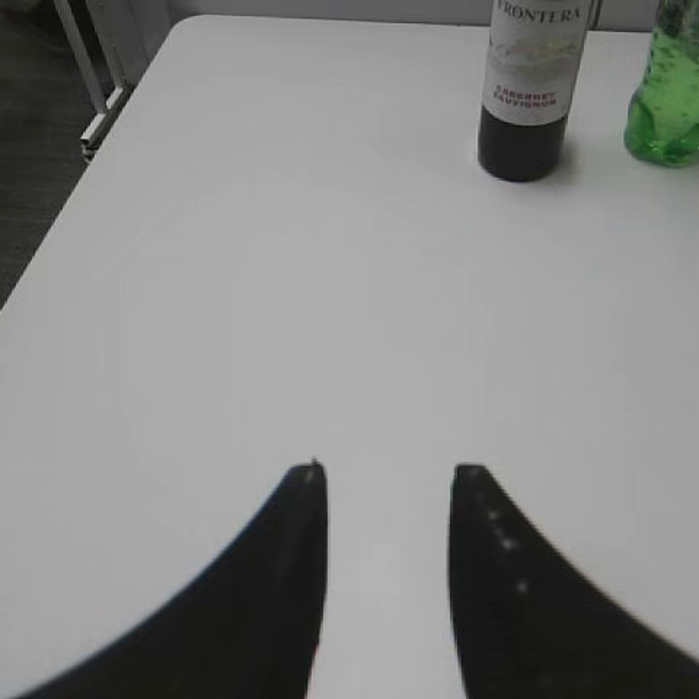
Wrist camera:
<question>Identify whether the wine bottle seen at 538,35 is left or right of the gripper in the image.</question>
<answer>right</answer>
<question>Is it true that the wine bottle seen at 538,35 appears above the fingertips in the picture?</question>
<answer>yes</answer>
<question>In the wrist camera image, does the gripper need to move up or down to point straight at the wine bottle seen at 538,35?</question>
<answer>up</answer>
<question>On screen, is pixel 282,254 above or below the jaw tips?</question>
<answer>above</answer>
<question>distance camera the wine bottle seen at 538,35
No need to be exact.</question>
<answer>42 cm</answer>
